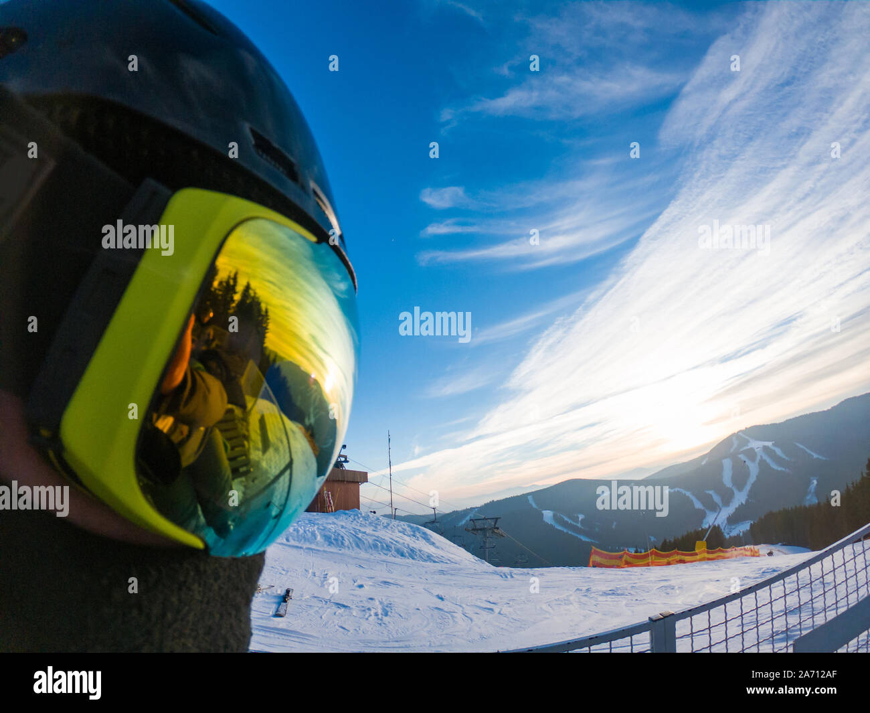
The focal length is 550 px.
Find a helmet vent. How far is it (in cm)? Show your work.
Position in the image: (274, 155)
Opposite edges: (248, 127), (298, 179)
Span in pixels = √((298 − 248)² + (179 − 127)²) = 72 px
Physical span ≈ 2.7 cm
Distance from the camera = focal length × physical span ÷ span in pixels = 550 × 2.7 ÷ 72 = 20.6 cm
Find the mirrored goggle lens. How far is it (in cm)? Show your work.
Position in the image: (254, 391)
Opposite edges: (209, 550), (298, 234)
Span in pixels = √((298 − 209)² + (550 − 234)²) = 328 px
Physical span ≈ 12.0 cm
Distance from the camera = focal length × physical span ÷ span in pixels = 550 × 12.0 ÷ 328 = 20.1 cm
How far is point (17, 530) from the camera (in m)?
0.19
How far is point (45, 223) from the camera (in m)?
0.19
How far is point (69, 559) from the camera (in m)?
0.19
